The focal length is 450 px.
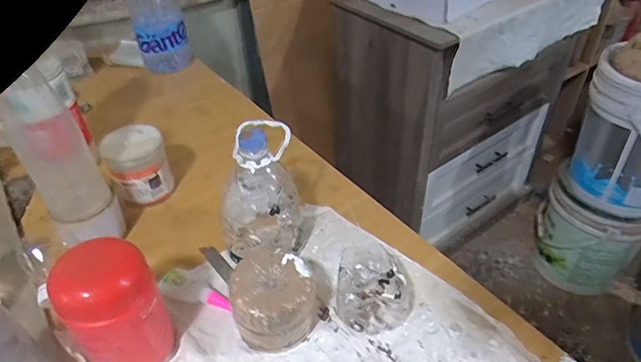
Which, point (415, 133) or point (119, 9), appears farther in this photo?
point (415, 133)

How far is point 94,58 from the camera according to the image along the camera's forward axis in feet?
3.441

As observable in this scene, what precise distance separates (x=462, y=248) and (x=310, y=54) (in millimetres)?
863

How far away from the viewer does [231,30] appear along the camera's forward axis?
126.4cm

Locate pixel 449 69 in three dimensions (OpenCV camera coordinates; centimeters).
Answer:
(31.1, -26.8, 109.0)

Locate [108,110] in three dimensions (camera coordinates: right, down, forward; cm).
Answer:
(-40.3, -13.4, 86.4)

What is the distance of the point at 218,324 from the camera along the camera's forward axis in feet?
1.658

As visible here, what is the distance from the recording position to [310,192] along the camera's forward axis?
665 mm

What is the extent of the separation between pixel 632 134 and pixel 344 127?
0.770m

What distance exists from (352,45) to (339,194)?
2.320ft

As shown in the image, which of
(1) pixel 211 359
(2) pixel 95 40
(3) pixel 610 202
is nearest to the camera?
(1) pixel 211 359

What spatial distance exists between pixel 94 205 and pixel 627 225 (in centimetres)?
130.0

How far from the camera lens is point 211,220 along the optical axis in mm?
626

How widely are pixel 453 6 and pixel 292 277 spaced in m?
0.933

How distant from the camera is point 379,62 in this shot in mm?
1212

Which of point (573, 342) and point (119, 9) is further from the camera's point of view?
point (573, 342)

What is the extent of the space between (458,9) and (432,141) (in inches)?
13.49

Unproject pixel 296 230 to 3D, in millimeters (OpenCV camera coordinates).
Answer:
(-29, 60, 549)

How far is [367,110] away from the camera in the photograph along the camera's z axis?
4.470 ft

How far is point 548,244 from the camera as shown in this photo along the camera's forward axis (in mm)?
1474

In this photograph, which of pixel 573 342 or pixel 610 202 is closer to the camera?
pixel 610 202

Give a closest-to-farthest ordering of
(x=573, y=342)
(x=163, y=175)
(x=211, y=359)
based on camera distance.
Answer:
(x=211, y=359), (x=163, y=175), (x=573, y=342)

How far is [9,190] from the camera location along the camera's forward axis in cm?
68.4
